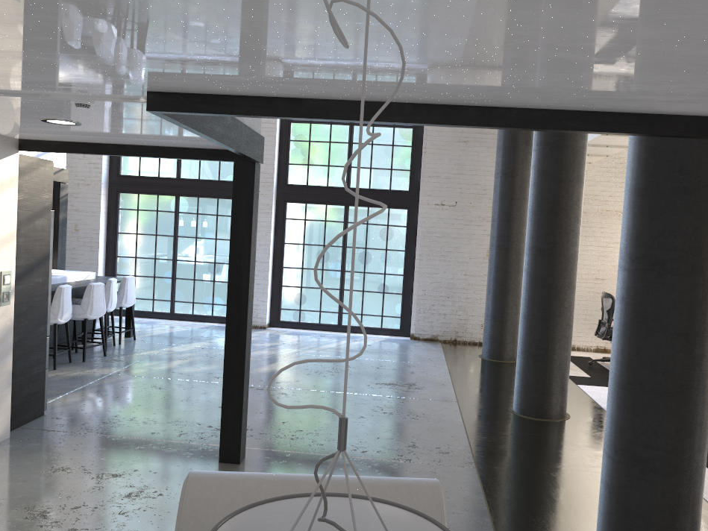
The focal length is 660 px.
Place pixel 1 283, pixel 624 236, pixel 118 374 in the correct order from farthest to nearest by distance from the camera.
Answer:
pixel 118 374
pixel 1 283
pixel 624 236

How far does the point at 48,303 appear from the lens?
5674 mm

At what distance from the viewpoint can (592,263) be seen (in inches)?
427

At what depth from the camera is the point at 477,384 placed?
7.98 metres

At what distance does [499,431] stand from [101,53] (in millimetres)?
4926

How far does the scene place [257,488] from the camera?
2.48 metres

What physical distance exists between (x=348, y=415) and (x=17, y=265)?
124 inches

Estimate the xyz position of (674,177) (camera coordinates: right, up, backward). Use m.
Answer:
(1.65, 0.45, -3.40)

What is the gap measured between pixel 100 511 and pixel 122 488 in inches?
14.0

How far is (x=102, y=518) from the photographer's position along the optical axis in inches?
150

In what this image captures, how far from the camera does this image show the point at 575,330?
10914mm

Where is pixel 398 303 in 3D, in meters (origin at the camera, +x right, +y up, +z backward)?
(0.78, -0.65, -11.46)

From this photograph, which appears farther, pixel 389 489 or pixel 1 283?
pixel 1 283

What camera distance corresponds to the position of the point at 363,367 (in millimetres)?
8593

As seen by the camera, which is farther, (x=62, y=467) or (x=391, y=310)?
(x=391, y=310)

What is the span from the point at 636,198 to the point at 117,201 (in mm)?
10026

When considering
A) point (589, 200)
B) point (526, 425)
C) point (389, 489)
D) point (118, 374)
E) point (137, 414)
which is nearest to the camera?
point (389, 489)

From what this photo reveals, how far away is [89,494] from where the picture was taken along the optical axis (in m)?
4.14

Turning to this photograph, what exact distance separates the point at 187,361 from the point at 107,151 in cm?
396

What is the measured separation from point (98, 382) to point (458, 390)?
3948 mm

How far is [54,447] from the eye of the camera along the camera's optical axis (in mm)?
4946

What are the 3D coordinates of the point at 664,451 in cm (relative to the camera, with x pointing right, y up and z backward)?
(162, -97, -345)

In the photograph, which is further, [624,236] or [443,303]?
[443,303]
